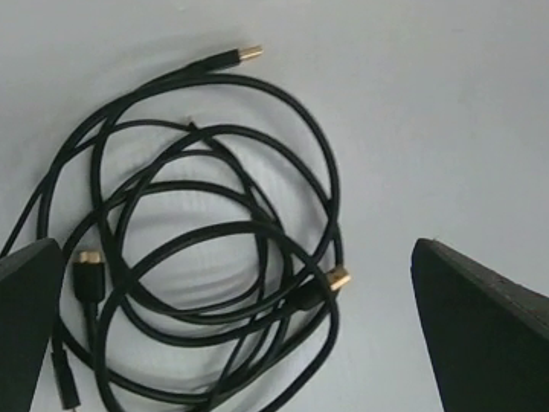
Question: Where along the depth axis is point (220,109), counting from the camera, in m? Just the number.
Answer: 0.323

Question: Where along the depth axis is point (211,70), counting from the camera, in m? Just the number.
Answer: 0.318

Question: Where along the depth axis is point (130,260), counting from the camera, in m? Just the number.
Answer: 0.309

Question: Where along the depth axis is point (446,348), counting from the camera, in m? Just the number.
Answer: 0.130

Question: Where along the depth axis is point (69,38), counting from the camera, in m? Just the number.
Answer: 0.295

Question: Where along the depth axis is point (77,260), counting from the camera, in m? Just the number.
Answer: 0.298

